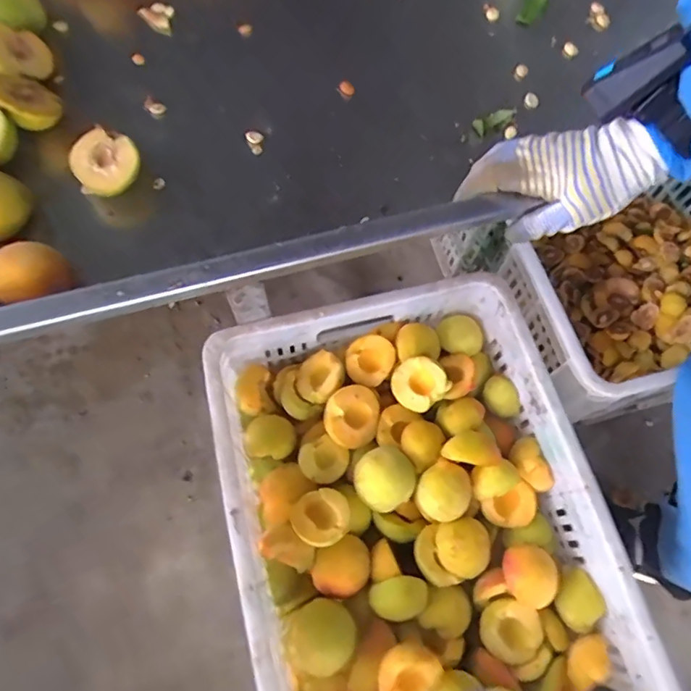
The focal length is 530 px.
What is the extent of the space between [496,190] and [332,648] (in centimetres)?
44.9

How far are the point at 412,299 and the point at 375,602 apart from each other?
321 mm

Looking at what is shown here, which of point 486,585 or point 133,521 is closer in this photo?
point 486,585

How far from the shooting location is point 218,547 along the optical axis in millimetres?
722

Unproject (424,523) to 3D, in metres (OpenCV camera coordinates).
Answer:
(0.088, 0.199, 0.589)

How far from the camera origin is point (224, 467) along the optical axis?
1.686 ft

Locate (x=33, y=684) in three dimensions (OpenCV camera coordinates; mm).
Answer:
(-373, 405, 629)

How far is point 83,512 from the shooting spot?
708mm

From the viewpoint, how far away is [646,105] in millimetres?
383

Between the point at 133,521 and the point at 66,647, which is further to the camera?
the point at 133,521

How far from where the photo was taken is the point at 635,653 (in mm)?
494

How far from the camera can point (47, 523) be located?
703mm

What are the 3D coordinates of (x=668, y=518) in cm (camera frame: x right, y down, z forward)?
(36.2, 19.4, 59.1)

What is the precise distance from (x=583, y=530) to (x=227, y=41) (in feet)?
2.03

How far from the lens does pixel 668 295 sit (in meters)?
0.67

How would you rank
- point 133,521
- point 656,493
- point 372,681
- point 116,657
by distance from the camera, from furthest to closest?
point 656,493 > point 133,521 > point 116,657 > point 372,681

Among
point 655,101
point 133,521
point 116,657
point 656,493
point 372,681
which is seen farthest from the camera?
point 656,493

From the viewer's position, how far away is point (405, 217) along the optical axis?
0.44 metres

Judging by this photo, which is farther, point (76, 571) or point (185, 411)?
point (185, 411)

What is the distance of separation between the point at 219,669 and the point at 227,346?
16.52 inches

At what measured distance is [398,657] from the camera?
493mm

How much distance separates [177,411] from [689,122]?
68.8 cm

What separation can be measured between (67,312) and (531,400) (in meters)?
0.47
